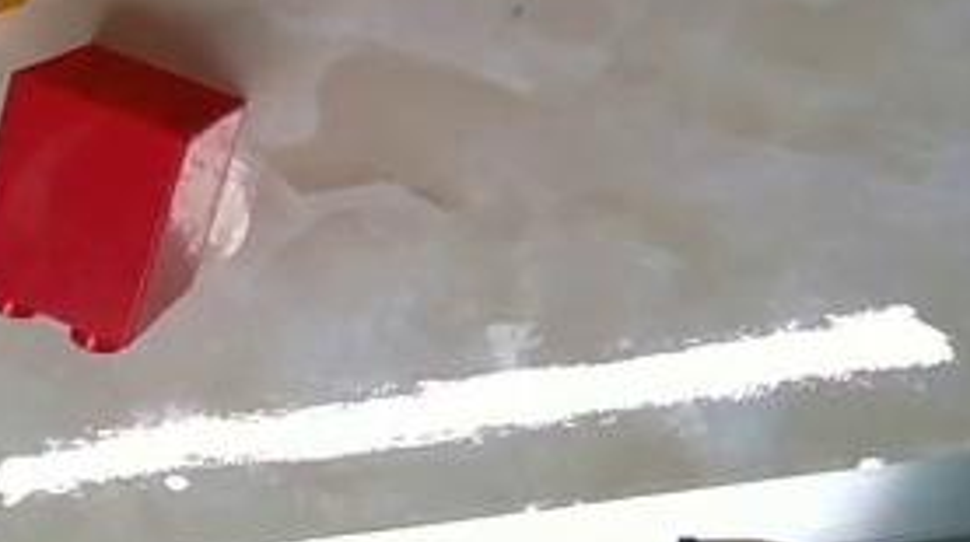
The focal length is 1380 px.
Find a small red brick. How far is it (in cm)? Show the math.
Position in the image: (99, 197)
Edge pixels: (59, 318), (139, 65)
Apparent size = √((139 − 59)² + (318 − 65)²) = 265 px
Physical size ≈ 4.4 cm
Distance = focal length × physical size ÷ apparent size = 1380 × 4.4 ÷ 265 = 22.9 cm
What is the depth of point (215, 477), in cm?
26.1
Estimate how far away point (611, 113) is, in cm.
23.1
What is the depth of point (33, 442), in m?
0.270
